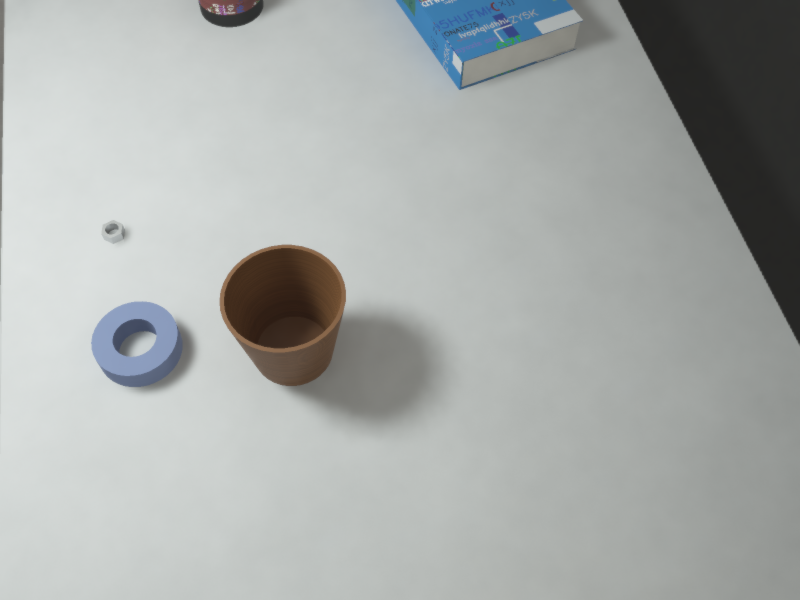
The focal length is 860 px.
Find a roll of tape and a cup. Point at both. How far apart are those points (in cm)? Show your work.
Roll of tape: at (128, 325), depth ≈ 64.9 cm
Cup: at (285, 311), depth ≈ 66.0 cm
Difference in the image plane ≈ 11.7 cm
Depth difference = 66.0 − 64.9 = 1.1 cm
Distance = √(difference in the image plane² + depth difference²) = √(11.7² + 1.1²) = 11.8 cm
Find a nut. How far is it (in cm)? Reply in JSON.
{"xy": [111, 227], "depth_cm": 70.7}
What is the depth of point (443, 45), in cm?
79.3
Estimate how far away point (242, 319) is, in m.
0.622
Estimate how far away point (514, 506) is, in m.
0.595
